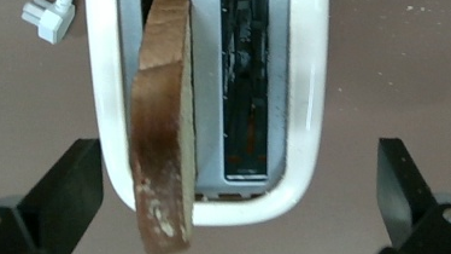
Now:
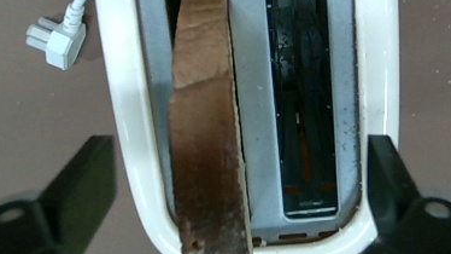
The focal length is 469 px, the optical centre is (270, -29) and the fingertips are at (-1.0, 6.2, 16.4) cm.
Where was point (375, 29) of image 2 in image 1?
[305, 37]
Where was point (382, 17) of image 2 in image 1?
[312, 28]
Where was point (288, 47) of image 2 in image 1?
[248, 42]
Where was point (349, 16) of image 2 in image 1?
[284, 24]
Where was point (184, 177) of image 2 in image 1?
[139, 134]
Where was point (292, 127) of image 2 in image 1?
[243, 109]
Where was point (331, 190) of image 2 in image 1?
[264, 161]
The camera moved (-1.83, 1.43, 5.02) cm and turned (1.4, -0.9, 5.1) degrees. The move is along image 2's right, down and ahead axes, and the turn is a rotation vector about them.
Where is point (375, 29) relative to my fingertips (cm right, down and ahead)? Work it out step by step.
Same point in image 1: (305, 37)
Lens distortion: small
Corrected for the turn = (305, 37) rotated by (-1.4, 0.9, -5.1) degrees = (319, 45)
Disparity in x = 319 − 375 = -56 px
Pixels from centre = 319 − 270 = 49 px
Depth = (focal length × move right − pixels from centre × move ahead) / disparity = (469 × (-1.83) − 49 × 5.02) / (-56) = (-858.27 − 245.98) / (-56) = -1104.25 / (-56) = 19.7 cm
Right of the camera = (x − centre x) × depth / focal length = (375 − 270) × 19.7 / 469 = 4.4 cm
Down from the camera = (y − centre y) × depth / focal length = (29 − (-29)) × 19.7 / 469 = 2.4 cm
Offset = (right, down, depth) − fingertips = (4.4, 2.4, 19.7) − (-1.0, 6.2, 16.4) = (5.4, -3.8, 3.3) cm
Between the fingers? no
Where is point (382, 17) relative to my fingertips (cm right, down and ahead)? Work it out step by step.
Same point in image 1: (312, 28)
Lens distortion: small
Corrected for the turn = (312, 28) rotated by (-1.4, 0.9, -5.1) degrees = (325, 35)
Disparity in x = 325 − 382 = -57 px
Pixels from centre = 325 − 270 = 55 px
Depth = (focal length × move right − pixels from centre × move ahead) / disparity = (469 × (-1.83) − 55 × 5.02) / (-57) = (-858.27 − 276.1) / (-57) = -1134.37 / (-57) = 19.9 cm
Right of the camera = (x − centre x) × depth / focal length = (382 − 270) × 19.9 / 469 = 4.8 cm
Down from the camera = (y − centre y) × depth / focal length = (17 − (-29)) × 19.9 / 469 = 2.0 cm
Offset = (right, down, depth) − fingertips = (4.8, 2.0, 19.9) − (-1.0, 6.2, 16.4) = (5.8, -4.2, 3.5) cm
Between the fingers? no
